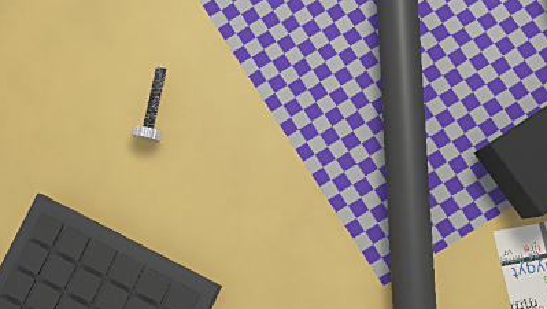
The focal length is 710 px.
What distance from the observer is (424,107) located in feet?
1.444

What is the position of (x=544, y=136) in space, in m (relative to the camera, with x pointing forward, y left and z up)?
(0.423, -0.152, 0.010)

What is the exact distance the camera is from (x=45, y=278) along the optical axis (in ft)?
1.394

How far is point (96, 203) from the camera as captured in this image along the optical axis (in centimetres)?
44.9

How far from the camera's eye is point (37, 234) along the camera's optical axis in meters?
0.429

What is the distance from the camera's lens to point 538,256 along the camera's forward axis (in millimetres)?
447

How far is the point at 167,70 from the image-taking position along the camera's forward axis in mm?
462

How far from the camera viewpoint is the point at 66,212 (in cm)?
43.4

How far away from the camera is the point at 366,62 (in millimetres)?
463

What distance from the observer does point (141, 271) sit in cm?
42.8
